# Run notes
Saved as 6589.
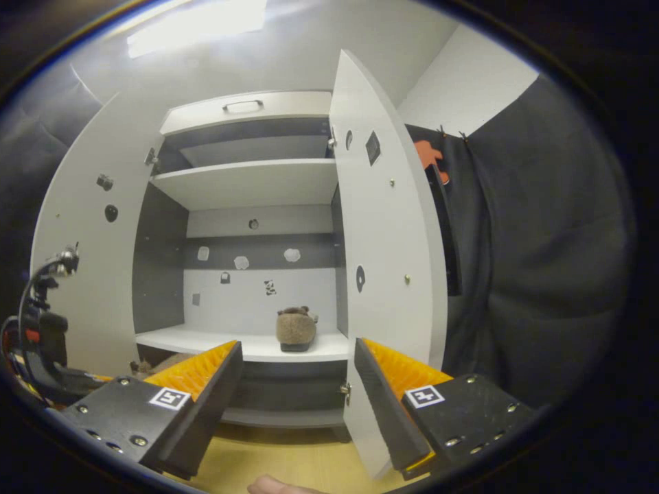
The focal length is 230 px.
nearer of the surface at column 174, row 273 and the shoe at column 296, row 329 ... shoe at column 296, row 329
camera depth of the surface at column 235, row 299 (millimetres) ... 631
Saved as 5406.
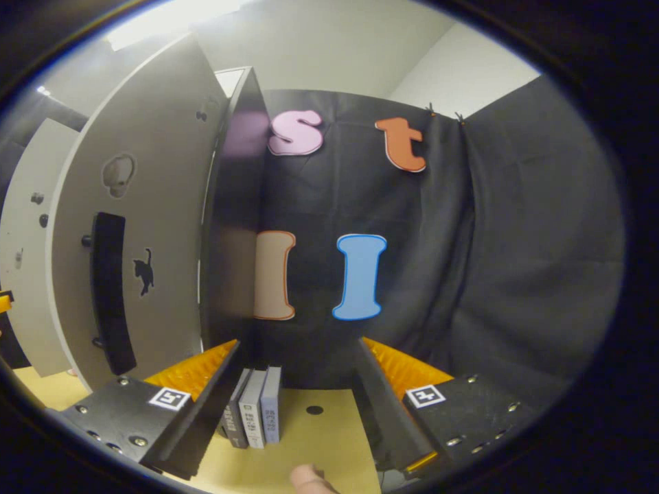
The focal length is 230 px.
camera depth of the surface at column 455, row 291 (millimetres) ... 748
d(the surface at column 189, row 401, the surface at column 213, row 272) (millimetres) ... 316
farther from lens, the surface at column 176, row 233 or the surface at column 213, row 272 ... surface at column 213, row 272
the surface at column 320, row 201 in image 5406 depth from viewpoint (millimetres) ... 679
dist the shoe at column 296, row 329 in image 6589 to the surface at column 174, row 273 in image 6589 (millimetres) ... 453
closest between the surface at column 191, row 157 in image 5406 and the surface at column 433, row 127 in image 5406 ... surface at column 191, row 157 in image 5406
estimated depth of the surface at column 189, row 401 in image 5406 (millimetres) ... 54
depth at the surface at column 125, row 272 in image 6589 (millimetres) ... 315
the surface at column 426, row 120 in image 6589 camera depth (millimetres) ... 1409
